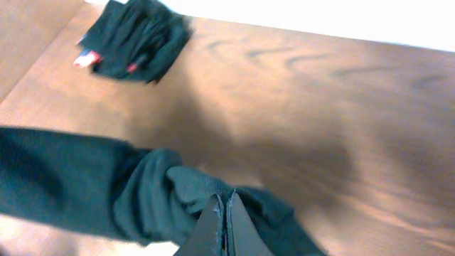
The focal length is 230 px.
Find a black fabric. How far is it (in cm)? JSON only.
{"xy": [138, 35], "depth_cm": 54.0}
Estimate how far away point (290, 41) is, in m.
0.527
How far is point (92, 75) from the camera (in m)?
0.667
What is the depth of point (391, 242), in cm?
33.4
